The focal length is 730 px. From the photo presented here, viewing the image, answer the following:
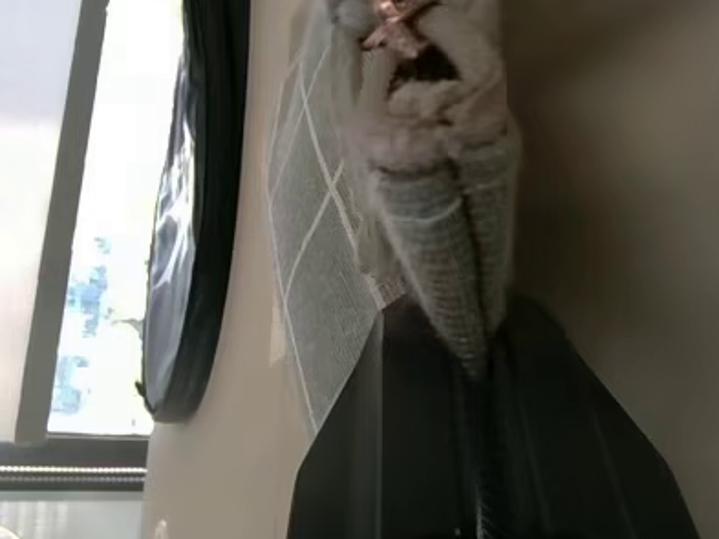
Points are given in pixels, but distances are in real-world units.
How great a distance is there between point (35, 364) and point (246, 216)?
0.68 meters

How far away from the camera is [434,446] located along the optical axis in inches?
2.61

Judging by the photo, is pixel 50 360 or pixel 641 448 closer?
pixel 641 448

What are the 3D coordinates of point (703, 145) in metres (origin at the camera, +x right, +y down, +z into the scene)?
(0.046, -0.017, 0.094)

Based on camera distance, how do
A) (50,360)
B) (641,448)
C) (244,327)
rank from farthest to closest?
(50,360) → (244,327) → (641,448)

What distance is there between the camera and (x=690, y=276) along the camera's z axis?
0.09m

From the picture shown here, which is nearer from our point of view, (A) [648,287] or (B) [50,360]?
(A) [648,287]

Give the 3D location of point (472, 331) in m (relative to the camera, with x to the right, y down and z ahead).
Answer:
(0.012, 0.006, 0.074)

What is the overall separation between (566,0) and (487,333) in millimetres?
82

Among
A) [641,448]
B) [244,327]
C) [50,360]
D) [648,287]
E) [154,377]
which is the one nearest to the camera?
[641,448]

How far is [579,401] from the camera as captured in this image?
0.07 meters

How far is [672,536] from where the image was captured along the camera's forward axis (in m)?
0.06

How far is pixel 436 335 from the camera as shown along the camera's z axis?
7.4 centimetres

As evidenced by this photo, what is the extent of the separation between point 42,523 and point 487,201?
835 mm

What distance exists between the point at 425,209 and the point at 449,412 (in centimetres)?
2.0

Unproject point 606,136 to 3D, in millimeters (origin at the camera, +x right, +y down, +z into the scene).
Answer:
(39, -21, 112)

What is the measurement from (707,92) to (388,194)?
0.170 ft

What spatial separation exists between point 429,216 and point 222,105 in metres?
0.38

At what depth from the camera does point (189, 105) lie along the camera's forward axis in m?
0.45

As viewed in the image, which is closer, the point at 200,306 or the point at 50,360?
the point at 200,306

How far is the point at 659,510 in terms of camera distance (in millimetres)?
62

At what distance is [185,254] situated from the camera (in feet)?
1.45

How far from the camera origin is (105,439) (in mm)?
806
